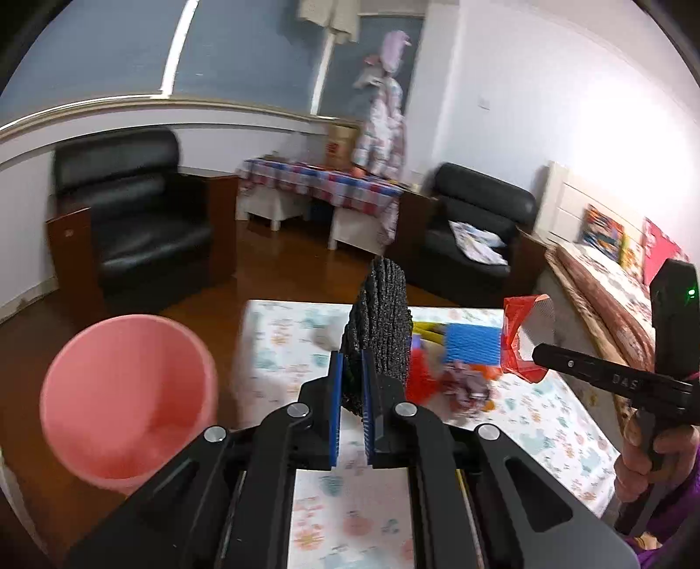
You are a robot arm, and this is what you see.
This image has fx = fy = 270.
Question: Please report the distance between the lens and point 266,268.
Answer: 1.51m

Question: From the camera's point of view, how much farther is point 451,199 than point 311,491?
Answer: 1.58m

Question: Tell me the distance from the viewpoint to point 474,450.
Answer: 0.06m

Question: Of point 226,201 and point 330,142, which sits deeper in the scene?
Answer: point 330,142

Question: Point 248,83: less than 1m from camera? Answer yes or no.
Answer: no

